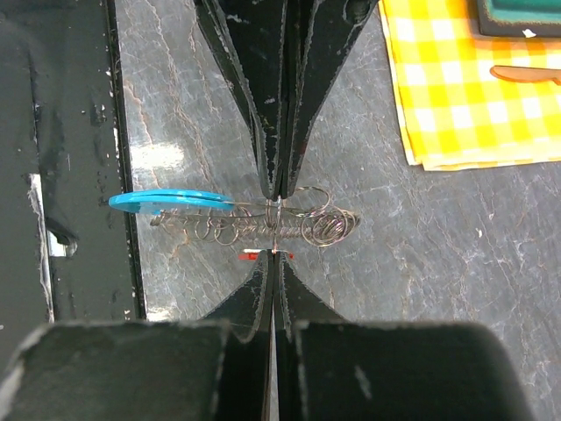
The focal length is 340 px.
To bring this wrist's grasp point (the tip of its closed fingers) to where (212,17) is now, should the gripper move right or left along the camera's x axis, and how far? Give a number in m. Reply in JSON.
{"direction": "left", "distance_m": 0.022}

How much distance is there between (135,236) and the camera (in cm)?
28.8

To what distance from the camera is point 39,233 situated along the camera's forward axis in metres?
0.267

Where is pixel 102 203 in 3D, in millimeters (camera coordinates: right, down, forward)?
(-147, -7, 283)

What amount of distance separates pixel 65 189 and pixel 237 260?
0.153m

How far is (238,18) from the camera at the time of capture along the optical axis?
0.079 metres

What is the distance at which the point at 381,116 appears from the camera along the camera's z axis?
35.7cm

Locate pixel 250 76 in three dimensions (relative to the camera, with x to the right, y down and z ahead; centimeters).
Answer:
(-0.8, -3.7, 9.3)

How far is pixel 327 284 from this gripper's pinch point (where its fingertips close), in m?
0.189

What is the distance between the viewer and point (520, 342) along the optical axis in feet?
1.225

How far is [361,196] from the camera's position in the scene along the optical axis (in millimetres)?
343

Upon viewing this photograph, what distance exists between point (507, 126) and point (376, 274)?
0.237m

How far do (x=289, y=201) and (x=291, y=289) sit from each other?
8.89 inches

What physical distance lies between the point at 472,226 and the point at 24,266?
42.4 cm

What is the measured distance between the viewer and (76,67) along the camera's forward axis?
28.8 centimetres

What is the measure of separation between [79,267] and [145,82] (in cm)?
16.8

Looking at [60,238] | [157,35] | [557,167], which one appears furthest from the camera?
[557,167]

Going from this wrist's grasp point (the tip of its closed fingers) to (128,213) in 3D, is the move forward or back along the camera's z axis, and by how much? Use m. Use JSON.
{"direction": "forward", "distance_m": 0.139}

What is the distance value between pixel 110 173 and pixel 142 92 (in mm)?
77

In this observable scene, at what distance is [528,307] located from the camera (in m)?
0.381

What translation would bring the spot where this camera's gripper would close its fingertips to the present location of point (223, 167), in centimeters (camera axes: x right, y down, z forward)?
(-4.8, -6.1, 16.3)

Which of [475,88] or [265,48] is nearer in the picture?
[265,48]

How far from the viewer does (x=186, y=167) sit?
0.996 feet

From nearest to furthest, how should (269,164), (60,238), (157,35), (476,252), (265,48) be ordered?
(265,48) < (269,164) < (60,238) < (157,35) < (476,252)

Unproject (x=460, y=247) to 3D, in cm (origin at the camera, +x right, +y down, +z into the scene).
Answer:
(19.5, 3.9, 36.6)

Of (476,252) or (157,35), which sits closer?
(157,35)

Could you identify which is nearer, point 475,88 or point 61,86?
point 61,86
